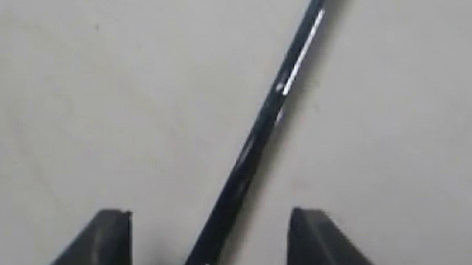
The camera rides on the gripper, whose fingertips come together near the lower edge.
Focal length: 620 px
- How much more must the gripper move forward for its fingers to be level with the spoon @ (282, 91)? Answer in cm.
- 2.4 centimetres
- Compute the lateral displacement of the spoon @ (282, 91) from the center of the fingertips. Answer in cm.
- 1.6 centimetres to the right
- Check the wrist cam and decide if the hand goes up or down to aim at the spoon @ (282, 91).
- up
